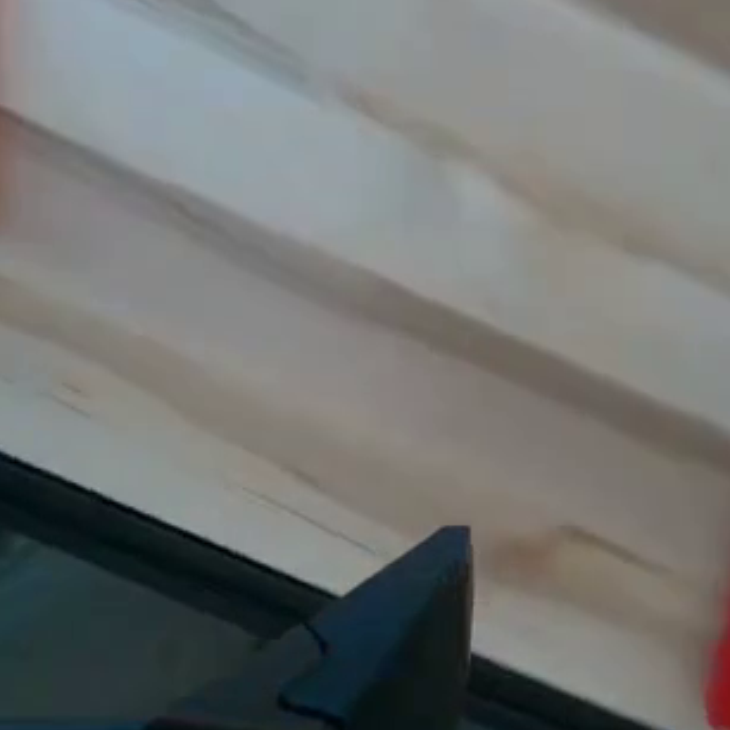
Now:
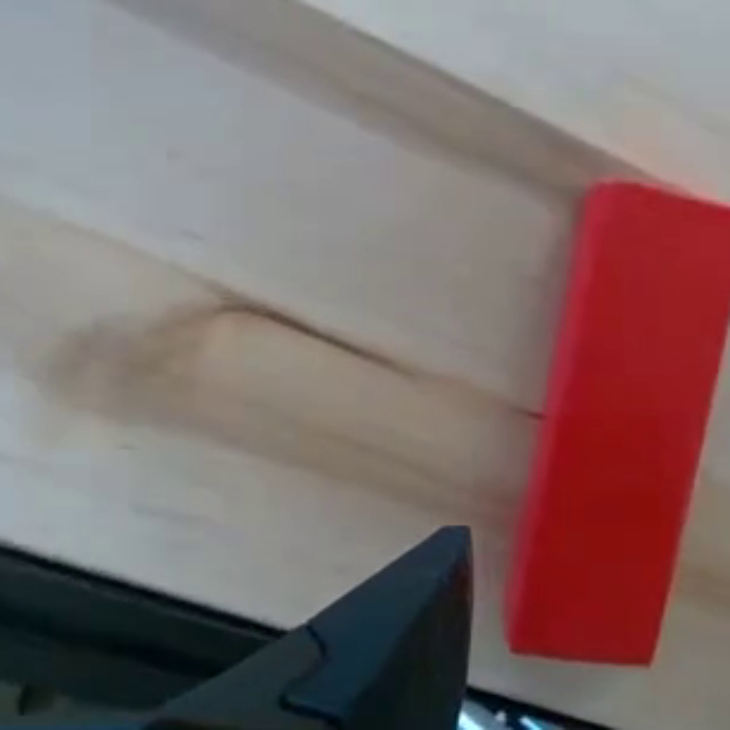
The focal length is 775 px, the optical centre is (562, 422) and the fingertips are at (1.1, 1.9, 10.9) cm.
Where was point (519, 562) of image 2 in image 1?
[715, 673]
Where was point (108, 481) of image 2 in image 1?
[513, 621]
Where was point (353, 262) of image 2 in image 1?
[632, 513]
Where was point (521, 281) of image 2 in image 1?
[723, 526]
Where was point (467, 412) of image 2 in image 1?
[690, 596]
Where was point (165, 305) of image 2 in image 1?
[537, 531]
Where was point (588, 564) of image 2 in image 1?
out of view
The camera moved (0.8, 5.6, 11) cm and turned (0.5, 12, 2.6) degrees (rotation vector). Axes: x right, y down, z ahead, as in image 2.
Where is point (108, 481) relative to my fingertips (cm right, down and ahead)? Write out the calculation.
Same point in image 1: (513, 621)
Lens distortion: small
With the camera's turn undone = (513, 621) rotated by (-0.5, -12, -2.6) degrees = (355, 641)
Shift in x = 355 − 108 = 247 px
Pixels from centre = 355 − 562 = -207 px
Depth = (focal length × move right − pixels from centre × move ahead) / shift = (775 × 0.8 − (-207) × 11) / 247 = (620 − (-2277)) / 247 = 2897 / 247 = 11.7 cm
Right of the camera = (x − centre x) × depth / focal length = (108 − 562) × 11.7 / 775 = -6.9 cm
Down from the camera = (y − centre y) × depth / focal length = (481 − 422) × 11.7 / 775 = 0.9 cm
From the fingertips = (right, down, depth) − fingertips = (-6.9, 0.9, 11.7) − (1.1, 1.9, 10.9) = (-8.0, -1.0, 0.8) cm
Would the fingertips close on that exact spot? no
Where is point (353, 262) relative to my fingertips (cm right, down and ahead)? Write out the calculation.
Same point in image 1: (632, 513)
Lens distortion: small
With the camera's turn undone = (632, 513) rotated by (-0.5, -12, -2.6) degrees = (473, 521)
Shift in y = 521 − 262 = 259 px
Pixels from centre = 521 − 422 = 99 px
Depth = (focal length × move down − pixels from centre × move ahead) / shift = (775 × 5.6 − 99 × 11) / 259 = (4340 − 1089) / 259 = 3251 / 259 = 12.6 cm
Right of the camera = (x − centre x) × depth / focal length = (353 − 562) × 12.6 / 775 = -3.4 cm
Down from the camera = (y − centre y) × depth / focal length = (262 − 422) × 12.6 / 775 = -2.6 cm
From the fingertips = (right, down, depth) − fingertips = (-3.4, -2.6, 12.6) − (1.1, 1.9, 10.9) = (-4.5, -4.5, 1.7) cm
Would the fingertips close on that exact spot? no
